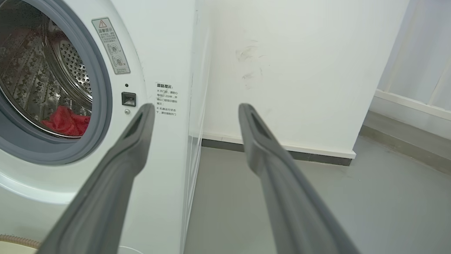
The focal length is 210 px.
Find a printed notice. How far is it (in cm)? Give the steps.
Position in the image: (166, 105)
Endpoints: (156, 98), (178, 99)
Apparent size = sqrt((178 - 156)^2 + (99 - 98)^2) = 22 px
Real size: about 3.2 cm
Distance = focal length * real size / apparent size = 210 * 3.2 / 22 = 30.5 cm
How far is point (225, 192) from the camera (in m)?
0.80
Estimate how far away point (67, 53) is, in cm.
71.0
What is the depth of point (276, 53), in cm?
84.7
